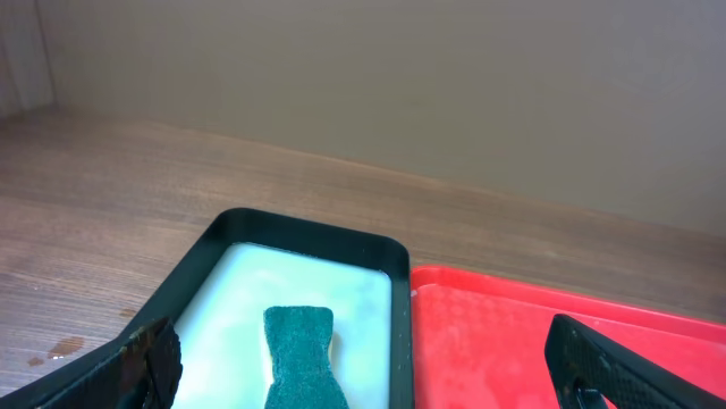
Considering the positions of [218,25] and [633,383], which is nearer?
[633,383]

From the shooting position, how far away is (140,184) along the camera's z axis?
1.461ft

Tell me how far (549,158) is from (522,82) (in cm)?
13.8

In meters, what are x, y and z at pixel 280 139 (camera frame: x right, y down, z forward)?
(-0.138, -0.110, 0.614)

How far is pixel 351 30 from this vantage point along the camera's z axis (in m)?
0.522

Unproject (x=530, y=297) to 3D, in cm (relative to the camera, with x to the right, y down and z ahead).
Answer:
(17.5, 9.6, 38.5)

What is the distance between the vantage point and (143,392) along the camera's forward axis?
8.3 centimetres

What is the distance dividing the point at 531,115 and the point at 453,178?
15.5 centimetres

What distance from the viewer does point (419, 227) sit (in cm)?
48.0

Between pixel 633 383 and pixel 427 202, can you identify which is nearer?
pixel 633 383

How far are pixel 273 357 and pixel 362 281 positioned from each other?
0.436ft

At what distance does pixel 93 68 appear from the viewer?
575 millimetres

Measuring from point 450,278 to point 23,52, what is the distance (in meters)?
0.692

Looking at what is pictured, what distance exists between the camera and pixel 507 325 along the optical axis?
35.1cm

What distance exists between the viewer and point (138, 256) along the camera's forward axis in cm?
34.2

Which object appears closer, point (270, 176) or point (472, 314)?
point (472, 314)

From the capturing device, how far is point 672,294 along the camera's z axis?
0.456 meters

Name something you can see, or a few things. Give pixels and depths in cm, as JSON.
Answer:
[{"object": "tray", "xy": [533, 330], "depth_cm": 35.2}, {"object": "sponge", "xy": [302, 352], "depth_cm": 25.0}]
